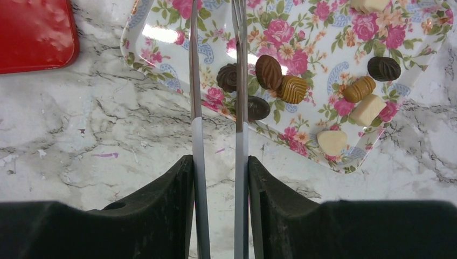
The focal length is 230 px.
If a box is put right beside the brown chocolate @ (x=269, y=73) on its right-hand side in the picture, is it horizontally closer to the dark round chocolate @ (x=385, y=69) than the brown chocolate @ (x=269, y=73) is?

yes

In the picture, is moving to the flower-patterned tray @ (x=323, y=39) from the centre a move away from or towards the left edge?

away from

